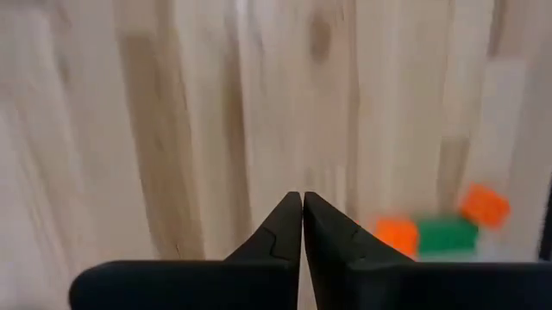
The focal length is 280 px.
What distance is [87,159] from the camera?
21.6 cm

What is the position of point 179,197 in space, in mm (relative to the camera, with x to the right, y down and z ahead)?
(-82, 34, 235)

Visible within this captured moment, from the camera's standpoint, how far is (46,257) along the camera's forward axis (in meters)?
0.228

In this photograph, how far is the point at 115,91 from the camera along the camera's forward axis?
0.209 meters

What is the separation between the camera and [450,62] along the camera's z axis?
9.64 inches

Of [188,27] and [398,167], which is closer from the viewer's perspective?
[188,27]

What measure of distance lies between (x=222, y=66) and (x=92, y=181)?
137 millimetres

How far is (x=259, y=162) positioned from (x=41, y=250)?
0.629ft

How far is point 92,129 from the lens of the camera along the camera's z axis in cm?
21.2

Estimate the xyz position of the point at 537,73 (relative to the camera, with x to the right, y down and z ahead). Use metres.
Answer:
(0.245, -0.079, 0.261)

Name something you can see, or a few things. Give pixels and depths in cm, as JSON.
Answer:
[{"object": "green block", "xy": [447, 236], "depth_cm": 26.7}, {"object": "orange block", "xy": [397, 234], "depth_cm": 26.0}]

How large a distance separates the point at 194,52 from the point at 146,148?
3.30 inches

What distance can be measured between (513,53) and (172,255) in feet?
1.172

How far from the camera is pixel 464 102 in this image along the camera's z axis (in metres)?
0.256

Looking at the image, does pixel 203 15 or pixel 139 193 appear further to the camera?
pixel 139 193

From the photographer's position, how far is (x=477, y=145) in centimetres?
26.8

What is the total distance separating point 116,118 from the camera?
8.39 inches
